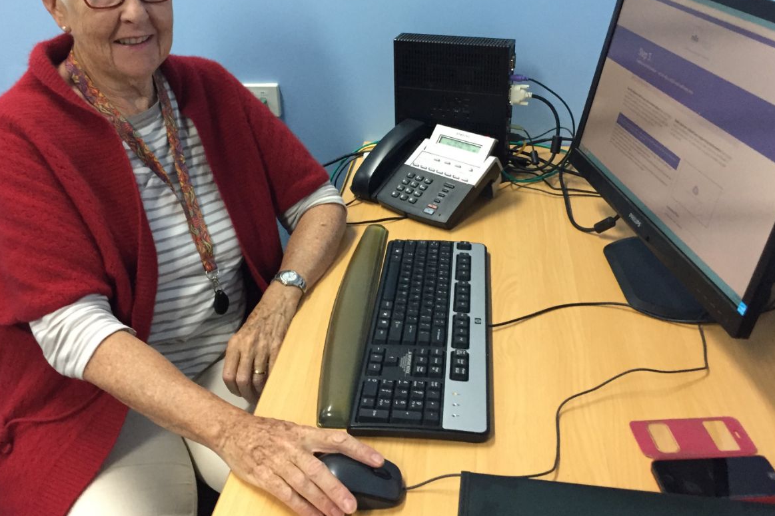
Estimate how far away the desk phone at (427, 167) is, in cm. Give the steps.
Edges: (365, 156), (492, 192)
Physical span across the line of sight ≈ 26.2 cm
Span in pixels = √((492 - 365)² + (192 - 156)²) = 132 px
Focal length ≈ 650 px
Distance from the camera = focal length · physical span / span in pixels = 650 · 26.2 / 132 = 129.0 cm
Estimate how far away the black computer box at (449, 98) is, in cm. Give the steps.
Edges: (501, 38), (502, 161)
Physical span across the line of sight ≈ 25.9 cm
Span in pixels = √((502 - 501)² + (161 - 38)²) = 123 px
Distance from the camera = focal length · physical span / span in pixels = 650 · 25.9 / 123 = 136.9 cm
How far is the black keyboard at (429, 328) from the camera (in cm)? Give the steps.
Edges: (420, 240), (420, 437)
Physical span across the line of sight ≈ 25.7 cm
Span in pixels = 437 - 240 = 197 px
Distance from the camera = focal length · physical span / span in pixels = 650 · 25.7 / 197 = 84.8 cm
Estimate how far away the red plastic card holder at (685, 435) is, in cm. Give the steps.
Edges: (636, 441), (749, 435)
Physical span across the line of sight ≈ 12.6 cm
Span in pixels = √((749 - 636)² + (441 - 435)²) = 113 px
Distance from the camera = focal length · physical span / span in pixels = 650 · 12.6 / 113 = 72.5 cm
